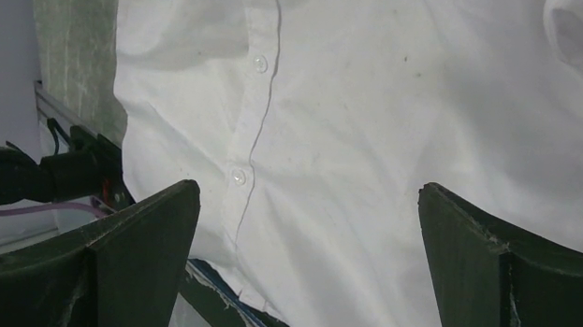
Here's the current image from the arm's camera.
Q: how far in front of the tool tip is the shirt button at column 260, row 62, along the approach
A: About 5.6 inches.
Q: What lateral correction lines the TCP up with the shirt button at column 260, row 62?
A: Left 1.6 inches.
